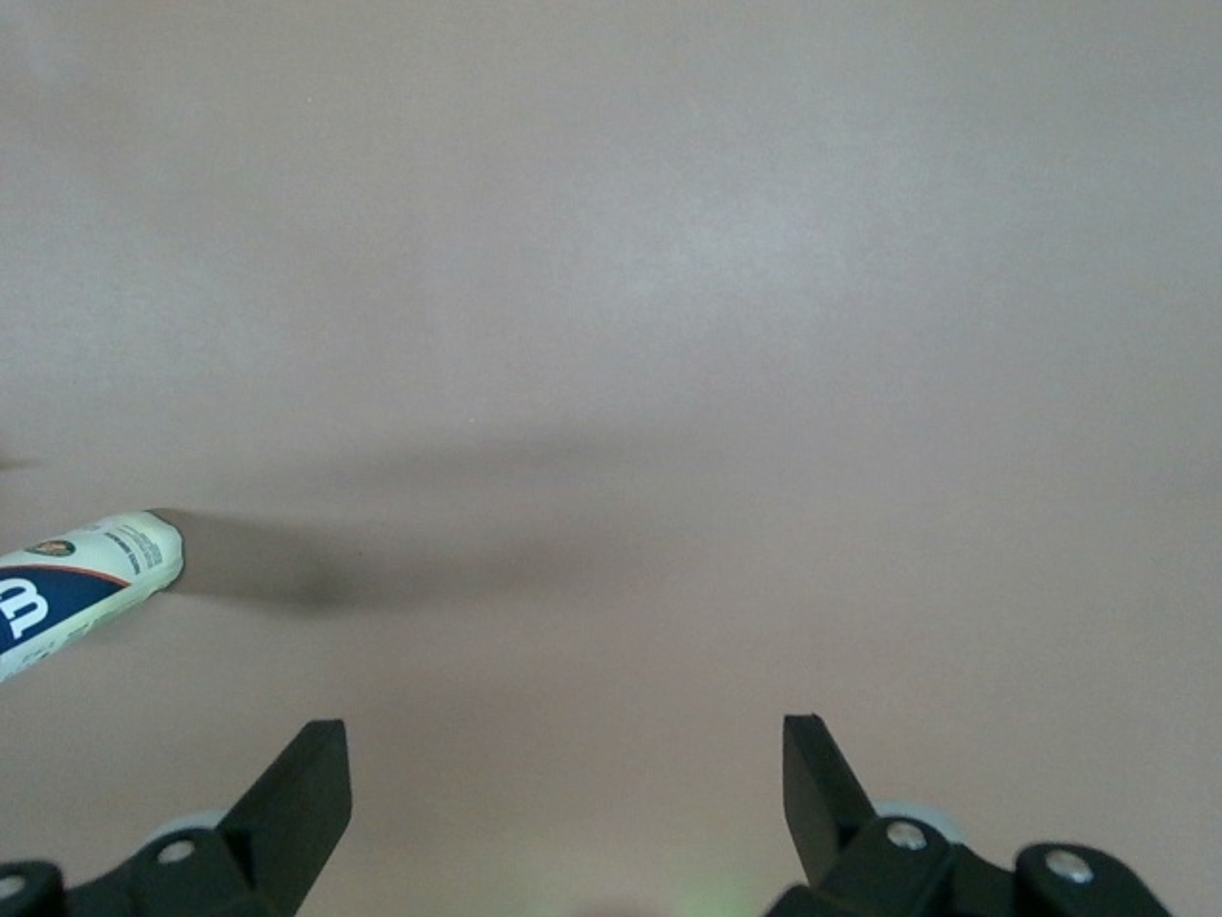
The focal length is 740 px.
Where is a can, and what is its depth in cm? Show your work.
Location: (83, 577)
Opposite edges: (52, 539), (99, 624)
Apparent span = sqrt((99 - 52)^2 + (624 - 539)^2) = 97 px
Actual span: about 6.9 cm
Distance = focal length * actual span / apparent span = 740 * 6.9 / 97 = 52.6 cm
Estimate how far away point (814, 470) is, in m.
0.62
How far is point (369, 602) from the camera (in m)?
0.64
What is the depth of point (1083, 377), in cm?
59.9
